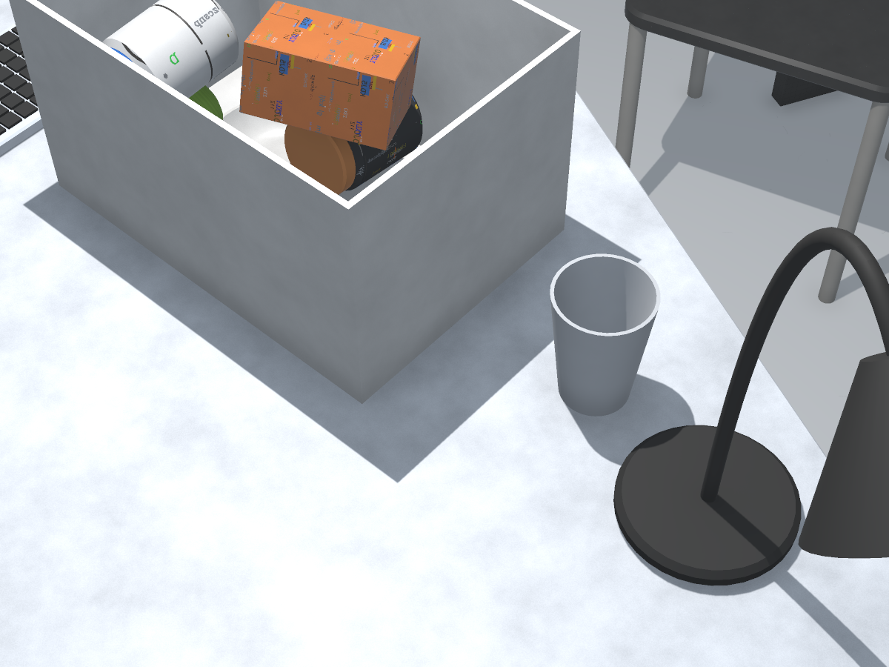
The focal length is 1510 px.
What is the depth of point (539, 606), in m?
1.092
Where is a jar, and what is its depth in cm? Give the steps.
Pixel: (179, 42)
Opposite edges: (148, 7), (206, 83)
Apparent size = √((206 - 148)² + (83 - 7)²) = 96 px
Actual size ≈ 7.7 cm
Distance = focal length × actual size / apparent size = 1510 × 7.7 / 96 = 121.1 cm
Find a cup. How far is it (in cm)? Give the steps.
Pixel: (601, 307)
Opposite edges: (568, 405), (618, 255)
Apparent size = √((618 - 568)² + (405 - 255)²) = 158 px
Actual size ≈ 12.8 cm
Distance = focal length × actual size / apparent size = 1510 × 12.8 / 158 = 122.3 cm
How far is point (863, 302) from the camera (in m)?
2.493
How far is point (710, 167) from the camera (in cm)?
270.0
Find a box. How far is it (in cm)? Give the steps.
Pixel: (328, 74)
Opposite edges: (243, 52), (411, 96)
Apparent size = √((411 - 243)² + (96 - 52)²) = 174 px
Actual size ≈ 14.5 cm
Distance = focal length × actual size / apparent size = 1510 × 14.5 / 174 = 125.8 cm
